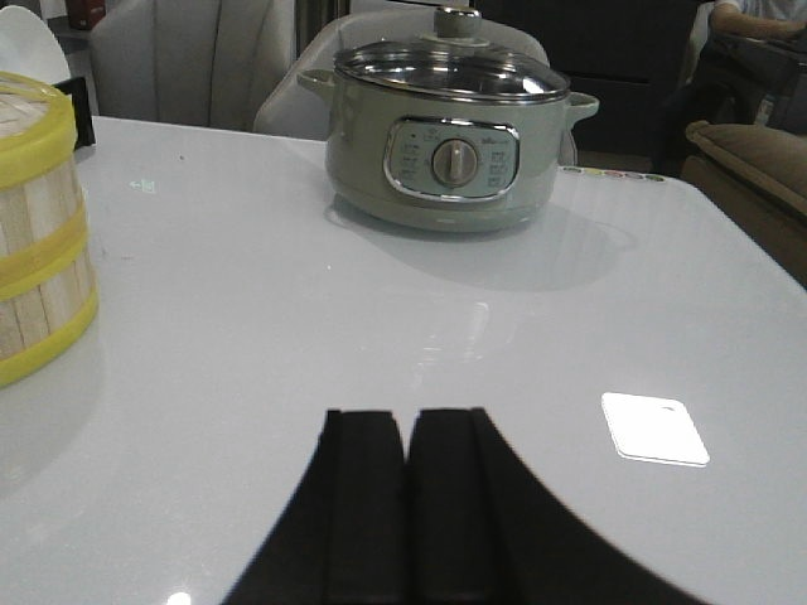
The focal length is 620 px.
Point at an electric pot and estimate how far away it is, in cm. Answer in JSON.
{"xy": [441, 144], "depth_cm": 54.4}
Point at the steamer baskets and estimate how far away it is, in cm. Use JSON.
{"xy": [38, 240], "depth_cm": 36.6}
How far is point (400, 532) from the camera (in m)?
0.085
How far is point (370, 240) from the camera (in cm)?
59.9
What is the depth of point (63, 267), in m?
0.389
